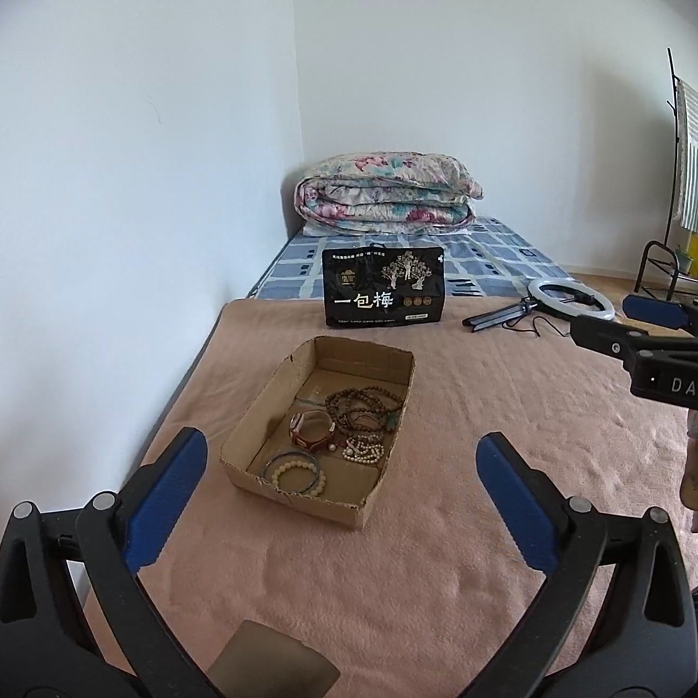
Not the length, the width: how wide is the black snack bag near (374,286), in mm? A rough figure will do. Digits only.
151

In this picture, how far from the camera is the black snack bag near (374,286), in mm? A rough figure will do. Digits only.
609

Give the true size of the black snack bag near (374,286) along its longest axis. In mm, please. A rough figure will do. Digits only.
231

camera to the shallow cardboard box near (326,364) distance pls
In mm, please. A rough figure will do. Digits only.
523

